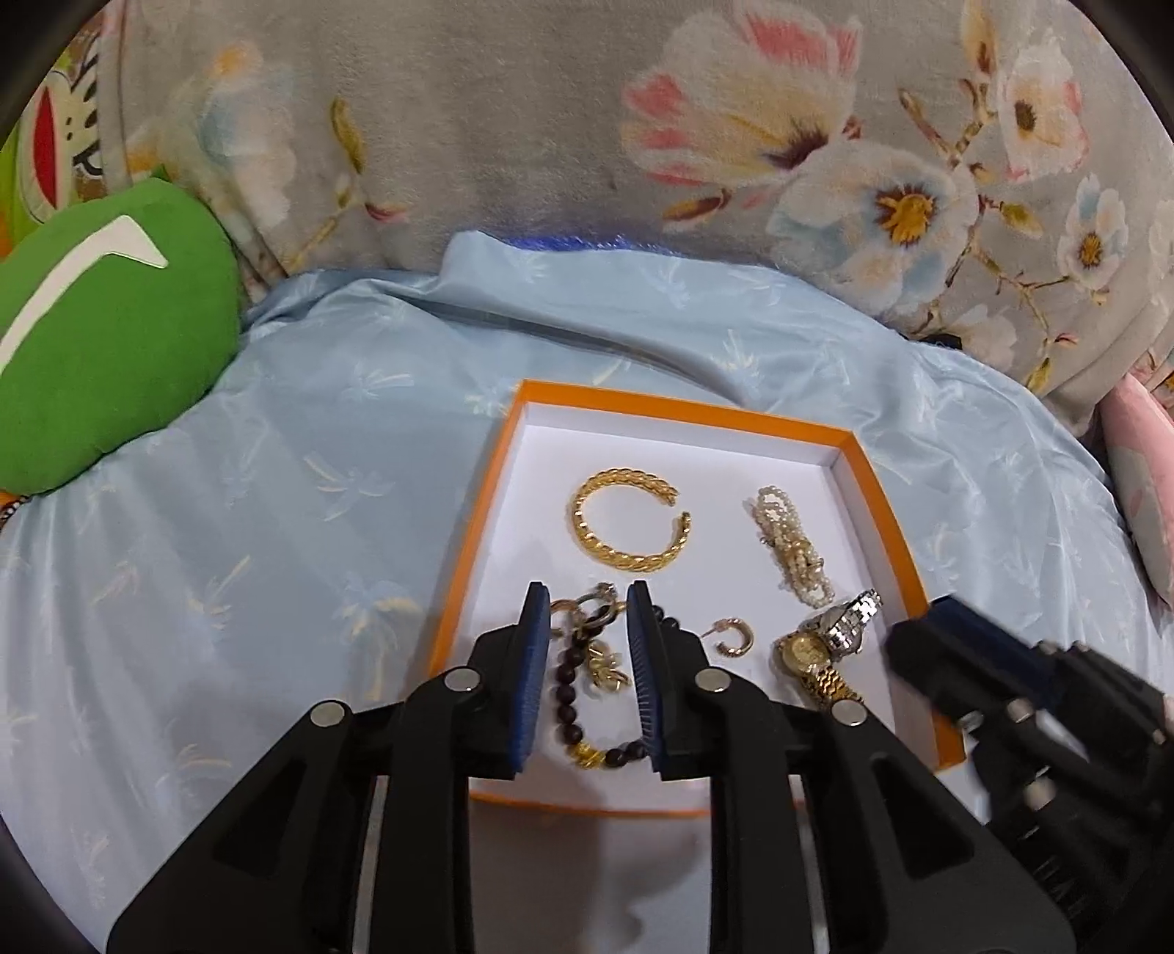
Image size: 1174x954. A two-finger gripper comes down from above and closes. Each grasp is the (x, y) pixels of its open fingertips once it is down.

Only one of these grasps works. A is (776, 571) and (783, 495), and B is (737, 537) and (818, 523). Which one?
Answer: B

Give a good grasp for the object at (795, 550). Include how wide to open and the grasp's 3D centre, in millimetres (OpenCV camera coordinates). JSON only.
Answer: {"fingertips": [[762, 547], [808, 533]], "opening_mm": 33, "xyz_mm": [102, 32, 214]}

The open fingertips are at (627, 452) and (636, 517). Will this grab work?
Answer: Yes

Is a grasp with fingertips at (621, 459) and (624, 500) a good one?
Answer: Yes

